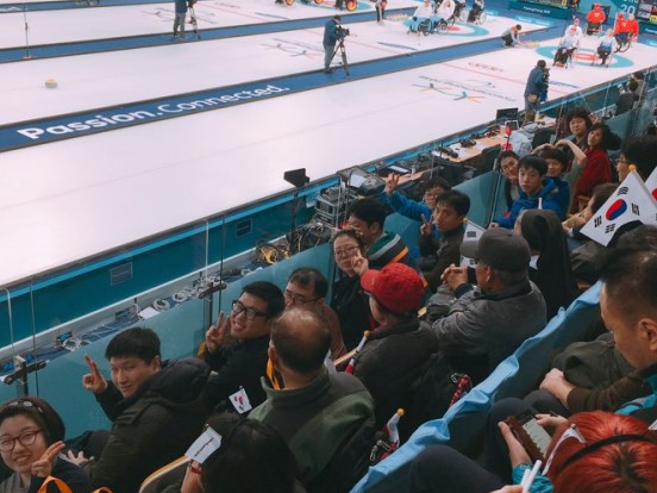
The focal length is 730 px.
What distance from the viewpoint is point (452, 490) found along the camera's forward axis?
7.96ft

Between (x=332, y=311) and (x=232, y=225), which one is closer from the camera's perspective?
(x=332, y=311)

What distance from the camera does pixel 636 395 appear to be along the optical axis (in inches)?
101

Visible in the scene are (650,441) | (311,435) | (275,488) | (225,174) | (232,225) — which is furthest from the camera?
(225,174)

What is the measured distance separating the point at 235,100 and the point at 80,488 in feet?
34.3

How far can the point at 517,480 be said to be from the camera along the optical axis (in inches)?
88.9

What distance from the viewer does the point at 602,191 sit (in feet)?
17.1

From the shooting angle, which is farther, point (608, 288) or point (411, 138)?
point (411, 138)

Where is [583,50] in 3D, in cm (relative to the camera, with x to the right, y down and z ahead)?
(705, -541, 1993)

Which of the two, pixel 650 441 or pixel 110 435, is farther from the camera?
pixel 110 435

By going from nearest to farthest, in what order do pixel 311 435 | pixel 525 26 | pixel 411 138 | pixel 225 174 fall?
pixel 311 435, pixel 225 174, pixel 411 138, pixel 525 26

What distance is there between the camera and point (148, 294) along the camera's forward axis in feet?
15.4

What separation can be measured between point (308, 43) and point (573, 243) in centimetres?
1318

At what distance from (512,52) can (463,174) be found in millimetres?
12531

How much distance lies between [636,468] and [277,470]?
102cm

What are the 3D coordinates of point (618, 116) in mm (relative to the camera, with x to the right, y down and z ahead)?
(3713, -1669, 9234)

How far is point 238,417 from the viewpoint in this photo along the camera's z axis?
263 centimetres

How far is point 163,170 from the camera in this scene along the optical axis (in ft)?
30.9

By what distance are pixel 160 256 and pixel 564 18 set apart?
23.3 m

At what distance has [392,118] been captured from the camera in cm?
1253

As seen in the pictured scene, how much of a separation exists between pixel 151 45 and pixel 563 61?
9.66 m

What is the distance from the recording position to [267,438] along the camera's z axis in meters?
2.09

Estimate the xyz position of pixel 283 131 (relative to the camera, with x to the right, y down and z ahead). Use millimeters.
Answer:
(-690, -1786, 11379)
